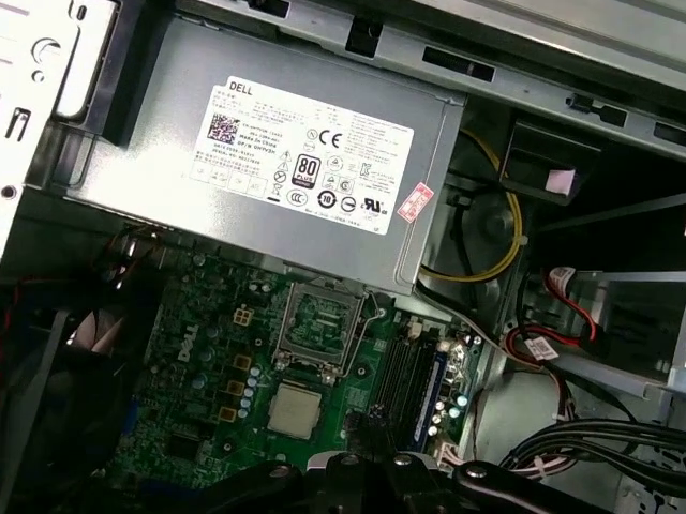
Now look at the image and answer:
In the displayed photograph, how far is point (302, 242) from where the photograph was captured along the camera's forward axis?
15.9 centimetres

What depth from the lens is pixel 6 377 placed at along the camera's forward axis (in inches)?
5.82

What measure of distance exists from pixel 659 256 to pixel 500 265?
0.258 feet

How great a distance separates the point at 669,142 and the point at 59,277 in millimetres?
256

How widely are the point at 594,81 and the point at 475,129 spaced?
7.3cm

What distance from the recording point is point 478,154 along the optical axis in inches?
10.29

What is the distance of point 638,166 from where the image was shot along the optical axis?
0.187 m

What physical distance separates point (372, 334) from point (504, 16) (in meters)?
0.208

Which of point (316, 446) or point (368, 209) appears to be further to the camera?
point (316, 446)

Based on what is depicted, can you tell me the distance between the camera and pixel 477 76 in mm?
155

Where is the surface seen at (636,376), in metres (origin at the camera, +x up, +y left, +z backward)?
(-0.049, -0.126, -0.180)

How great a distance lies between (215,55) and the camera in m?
0.159

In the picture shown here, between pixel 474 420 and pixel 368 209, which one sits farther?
pixel 474 420

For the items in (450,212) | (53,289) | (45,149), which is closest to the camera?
(45,149)

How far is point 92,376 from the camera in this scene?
0.192 meters

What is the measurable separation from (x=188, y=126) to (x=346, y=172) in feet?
0.203

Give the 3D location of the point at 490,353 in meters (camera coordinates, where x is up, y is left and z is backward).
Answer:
(-0.068, -0.109, -0.314)

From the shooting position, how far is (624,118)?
158mm

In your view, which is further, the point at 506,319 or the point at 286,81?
the point at 506,319

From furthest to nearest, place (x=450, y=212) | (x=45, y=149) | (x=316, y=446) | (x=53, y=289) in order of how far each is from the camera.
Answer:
1. (x=450, y=212)
2. (x=316, y=446)
3. (x=53, y=289)
4. (x=45, y=149)

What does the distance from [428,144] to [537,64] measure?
0.048 metres

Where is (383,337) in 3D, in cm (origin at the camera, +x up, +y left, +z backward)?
(-5.4, -2.8, -30.2)

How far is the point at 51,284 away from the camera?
170 mm
